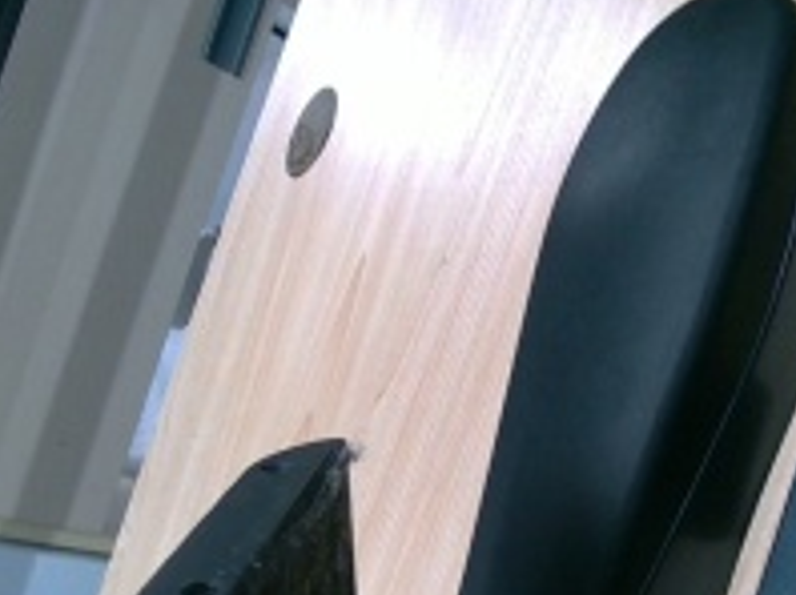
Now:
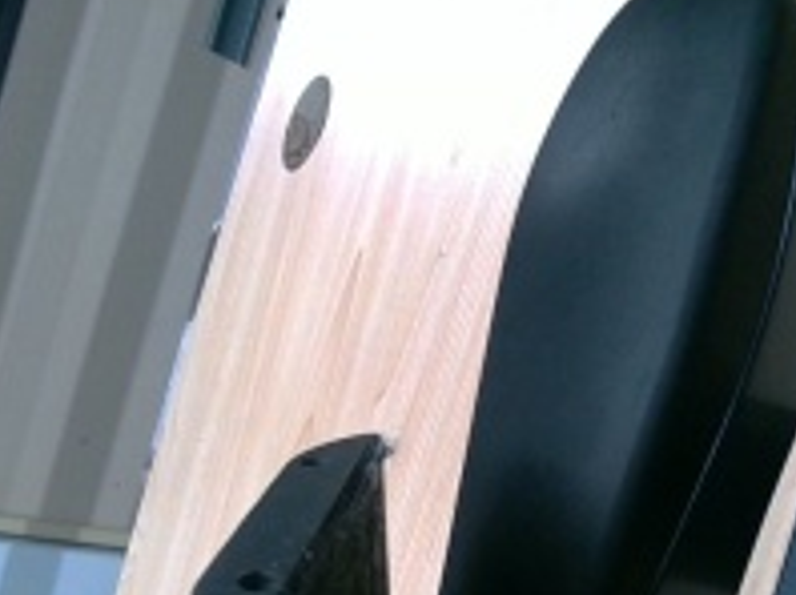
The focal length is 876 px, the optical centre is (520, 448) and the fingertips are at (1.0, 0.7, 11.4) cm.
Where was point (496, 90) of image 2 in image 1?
[502, 107]
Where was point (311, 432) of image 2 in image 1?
[309, 429]
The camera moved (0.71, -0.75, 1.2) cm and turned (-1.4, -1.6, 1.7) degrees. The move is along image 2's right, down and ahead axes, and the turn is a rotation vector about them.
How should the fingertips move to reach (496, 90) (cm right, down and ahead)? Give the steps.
Same point in image 1: (502, 107)
Lens distortion: small
Corrected for the turn = (502, 107) rotated by (1.4, 1.6, -1.7) degrees = (516, 83)
Disparity in x = 516 - 496 = 20 px
Pixels from centre = 516 - 520 = -4 px
Depth = (focal length * move right - pixels from centre * move ahead) / disparity = (876 * 0.71 - (-4) * 1.2) / 20 = (621.96 - (-4.8)) / 20 = 626.76 / 20 = 31.3 cm
Right of the camera = (x - centre x) * depth / focal length = (496 - 520) * 31.3 / 876 = -0.9 cm
Down from the camera = (y - centre y) * depth / focal length = (90 - 448) * 31.3 / 876 = -12.8 cm
Offset = (right, down, depth) - fingertips = (-0.9, -12.8, 31.3) - (1.0, 0.7, 11.4) = (-1.9, -13.5, 19.9) cm
Would closing now pinch that exact spot? no
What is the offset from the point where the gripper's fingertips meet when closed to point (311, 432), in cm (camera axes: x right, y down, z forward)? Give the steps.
Same point in image 1: (309, 429)
Lens distortion: small
Corrected for the turn = (309, 429) rotated by (1.4, 1.6, -1.7) degrees = (334, 414)
Disparity in x = 334 - 311 = 23 px
Pixels from centre = 334 - 520 = -186 px
Depth = (focal length * move right - pixels from centre * move ahead) / disparity = (876 * 0.71 - (-186) * 1.2) / 23 = (621.96 - (-223.2)) / 23 = 845.16 / 23 = 36.7 cm
Right of the camera = (x - centre x) * depth / focal length = (311 - 520) * 36.7 / 876 = -8.8 cm
Down from the camera = (y - centre y) * depth / focal length = (432 - 448) * 36.7 / 876 = -0.7 cm
Offset = (right, down, depth) - fingertips = (-8.8, -0.7, 36.7) - (1.0, 0.7, 11.4) = (-9.8, -1.4, 25.3) cm
Would closing now pinch that exact spot? no
